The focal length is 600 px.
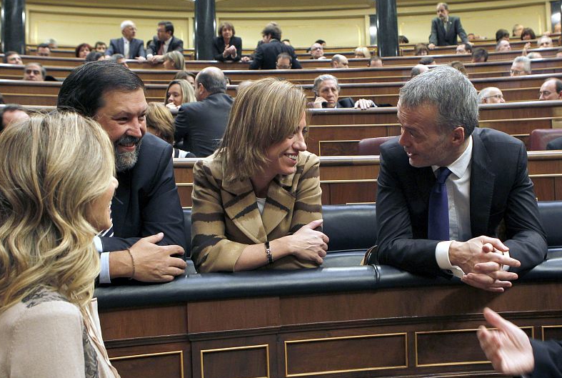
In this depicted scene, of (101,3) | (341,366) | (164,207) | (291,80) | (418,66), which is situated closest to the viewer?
(341,366)

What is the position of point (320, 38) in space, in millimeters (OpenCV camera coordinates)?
(799, -3065, 12264)

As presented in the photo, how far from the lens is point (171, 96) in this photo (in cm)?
430

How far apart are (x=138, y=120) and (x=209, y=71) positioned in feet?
7.46

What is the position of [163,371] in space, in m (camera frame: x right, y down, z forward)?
(-0.24, 0.37, 1.23)

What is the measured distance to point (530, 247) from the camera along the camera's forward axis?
1.41 metres

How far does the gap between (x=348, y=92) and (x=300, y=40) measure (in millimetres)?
6850

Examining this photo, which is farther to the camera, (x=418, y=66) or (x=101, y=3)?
(x=101, y=3)

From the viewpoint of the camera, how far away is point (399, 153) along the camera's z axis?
5.31ft

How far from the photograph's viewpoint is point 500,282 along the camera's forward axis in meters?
1.29

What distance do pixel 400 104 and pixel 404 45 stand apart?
9.87 m

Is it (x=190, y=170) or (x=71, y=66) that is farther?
(x=71, y=66)

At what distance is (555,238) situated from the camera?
1.93 meters

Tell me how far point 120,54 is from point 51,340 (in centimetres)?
657

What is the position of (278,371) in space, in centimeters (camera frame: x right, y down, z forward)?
(0, 38, 126)

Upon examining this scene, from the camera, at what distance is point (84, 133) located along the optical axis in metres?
0.86

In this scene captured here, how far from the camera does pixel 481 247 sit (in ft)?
4.36

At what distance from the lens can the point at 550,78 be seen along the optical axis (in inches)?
201

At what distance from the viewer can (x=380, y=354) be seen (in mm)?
1303

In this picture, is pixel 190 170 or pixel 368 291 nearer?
pixel 368 291

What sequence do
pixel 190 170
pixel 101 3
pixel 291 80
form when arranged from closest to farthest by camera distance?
pixel 190 170, pixel 291 80, pixel 101 3

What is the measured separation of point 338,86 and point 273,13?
7937 millimetres

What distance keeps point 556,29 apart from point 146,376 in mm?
10861
